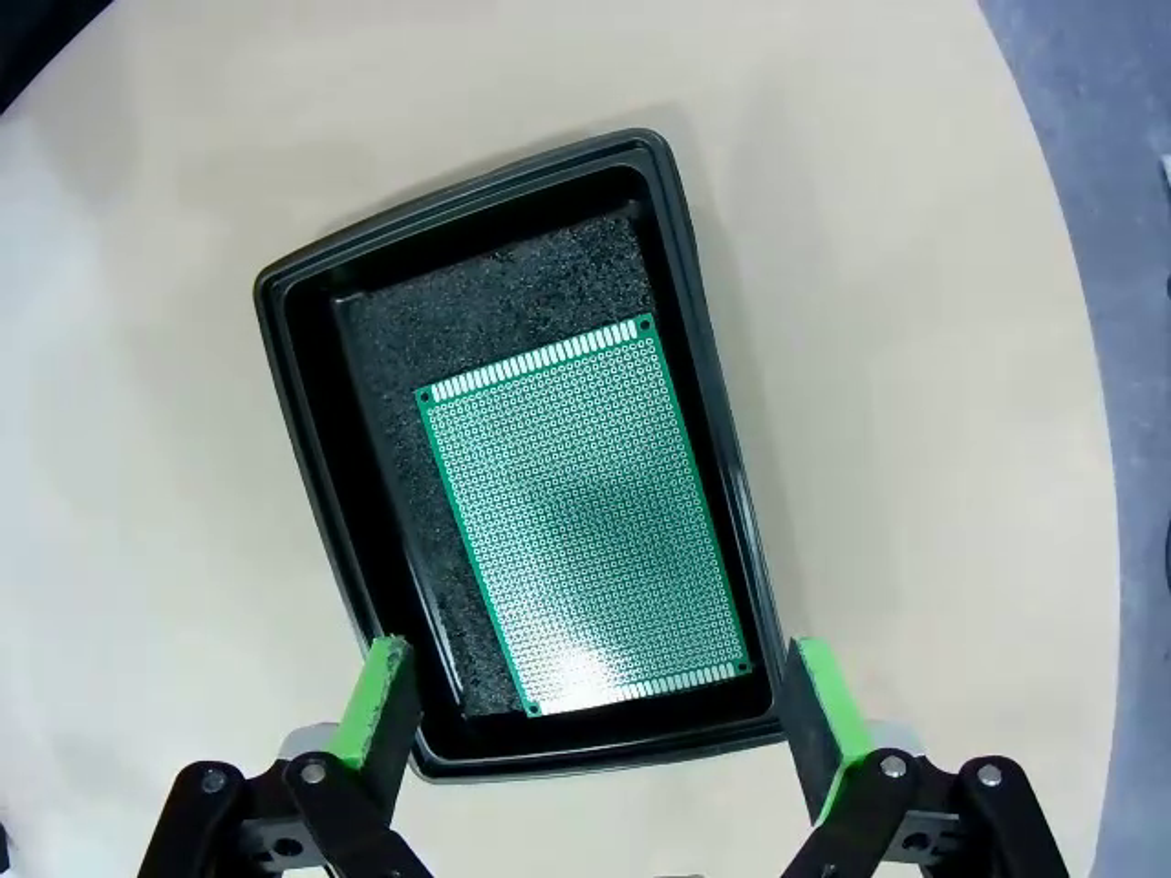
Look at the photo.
What's the minimum gripper opening that fits around the green PCB at [582, 518] in cm? Just the number. -> 8.0
Camera-to-green PCB at [582, 518] range in cm? Just the number. -> 20.9
Roughly how far is the green PCB at [582, 518] from the shallow black tray at [315, 441] in the actual scene in cm? Just the number. -> 9.2
wondering how long the green PCB at [582, 518] is
Report lengths in cm. Just the number. -> 12.2
Give me the depth of the shallow black tray at [315, 441]. Report lengths in cm. Just the number. -> 20.4
